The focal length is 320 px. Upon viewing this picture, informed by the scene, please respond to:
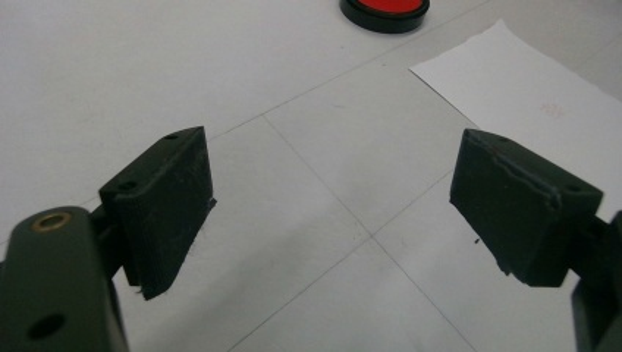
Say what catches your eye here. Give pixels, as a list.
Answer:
- red disc (386, 8)

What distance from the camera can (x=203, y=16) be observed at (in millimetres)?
228

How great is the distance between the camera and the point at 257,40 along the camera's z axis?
8.64 inches

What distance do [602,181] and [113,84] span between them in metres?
0.288

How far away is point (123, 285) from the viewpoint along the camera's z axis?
12.8 centimetres

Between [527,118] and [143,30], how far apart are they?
26.0 cm

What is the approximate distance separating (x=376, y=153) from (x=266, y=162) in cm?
6.1

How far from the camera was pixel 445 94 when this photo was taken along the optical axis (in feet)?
0.679

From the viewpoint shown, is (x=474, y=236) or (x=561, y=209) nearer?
(x=561, y=209)

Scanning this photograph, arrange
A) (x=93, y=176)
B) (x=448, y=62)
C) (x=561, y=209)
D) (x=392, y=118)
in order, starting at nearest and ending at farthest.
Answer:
1. (x=561, y=209)
2. (x=93, y=176)
3. (x=392, y=118)
4. (x=448, y=62)

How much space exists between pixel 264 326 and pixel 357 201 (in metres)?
0.071

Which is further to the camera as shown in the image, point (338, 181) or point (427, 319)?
point (338, 181)

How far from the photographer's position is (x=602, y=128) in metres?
0.203

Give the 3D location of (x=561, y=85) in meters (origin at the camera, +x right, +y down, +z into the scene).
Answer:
(0.176, -0.064, 0.222)

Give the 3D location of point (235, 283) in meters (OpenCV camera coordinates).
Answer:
(-0.032, 0.045, 0.133)

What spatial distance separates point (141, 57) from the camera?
0.655 feet

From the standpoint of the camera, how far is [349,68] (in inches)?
8.38

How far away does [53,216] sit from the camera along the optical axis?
0.217 ft
